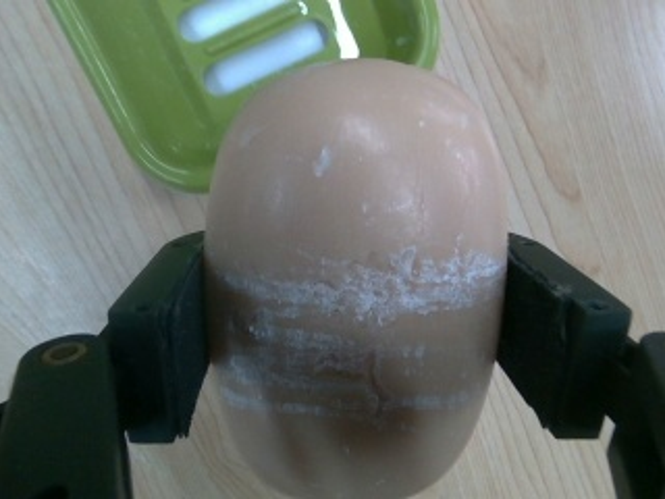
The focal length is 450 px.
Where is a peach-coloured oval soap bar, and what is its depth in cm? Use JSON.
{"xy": [356, 238], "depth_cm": 6.5}
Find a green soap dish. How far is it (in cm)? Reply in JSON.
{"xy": [179, 57], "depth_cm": 12.5}
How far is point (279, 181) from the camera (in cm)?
6.5
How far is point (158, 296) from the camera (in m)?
0.067
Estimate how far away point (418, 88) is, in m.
0.068
